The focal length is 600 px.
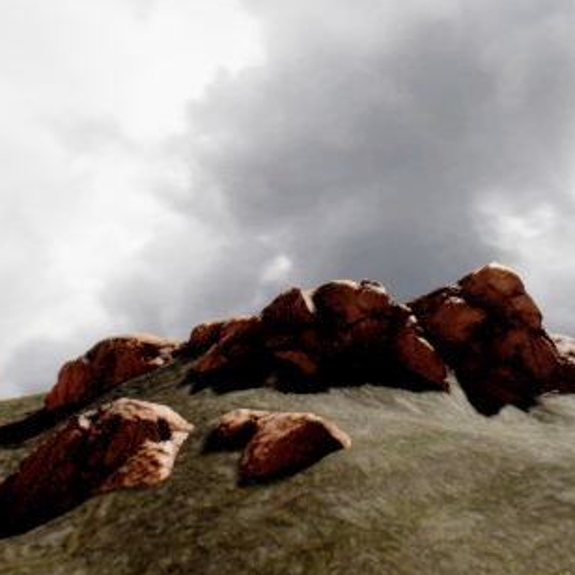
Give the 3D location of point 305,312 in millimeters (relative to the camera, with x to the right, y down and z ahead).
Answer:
(1043, 1114, 29359)

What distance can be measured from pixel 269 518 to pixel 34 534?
7.51 metres

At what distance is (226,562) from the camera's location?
46.3 feet

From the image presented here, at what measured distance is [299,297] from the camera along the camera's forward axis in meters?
29.6

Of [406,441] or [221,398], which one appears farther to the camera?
[221,398]

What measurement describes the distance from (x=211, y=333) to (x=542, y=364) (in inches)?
731

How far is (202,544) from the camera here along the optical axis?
15037 millimetres

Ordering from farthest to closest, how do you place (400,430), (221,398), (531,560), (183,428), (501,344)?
(501,344)
(221,398)
(183,428)
(400,430)
(531,560)

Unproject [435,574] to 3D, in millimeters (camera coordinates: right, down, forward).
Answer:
(3038, 5534, 12763)

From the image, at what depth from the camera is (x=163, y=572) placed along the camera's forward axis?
14518 millimetres

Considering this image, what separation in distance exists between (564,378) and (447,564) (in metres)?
24.7

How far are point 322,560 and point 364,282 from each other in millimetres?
17769

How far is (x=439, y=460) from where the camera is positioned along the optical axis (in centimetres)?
1756

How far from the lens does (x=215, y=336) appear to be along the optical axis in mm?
33732

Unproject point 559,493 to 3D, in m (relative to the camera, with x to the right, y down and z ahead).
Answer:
(6.96, 5.14, 15.63)

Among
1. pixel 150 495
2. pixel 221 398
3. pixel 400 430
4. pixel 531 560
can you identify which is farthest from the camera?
pixel 221 398

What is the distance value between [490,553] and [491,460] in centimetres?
447

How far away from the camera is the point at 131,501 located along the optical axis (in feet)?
61.3

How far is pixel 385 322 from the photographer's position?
94.6 ft

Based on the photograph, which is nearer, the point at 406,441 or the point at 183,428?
the point at 406,441

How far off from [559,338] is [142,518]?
29.0 meters

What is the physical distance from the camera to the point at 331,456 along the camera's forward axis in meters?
17.3

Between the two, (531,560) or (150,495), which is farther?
(150,495)
